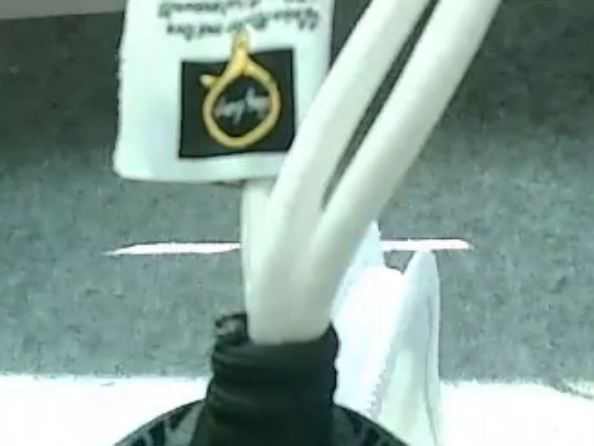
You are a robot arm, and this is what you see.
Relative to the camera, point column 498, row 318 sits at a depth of 37 cm.
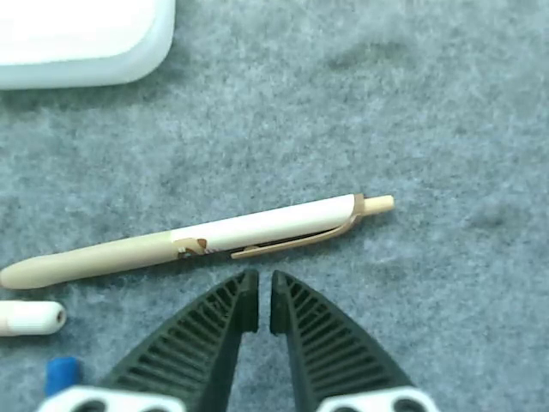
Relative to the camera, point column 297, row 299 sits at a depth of 11 cm.
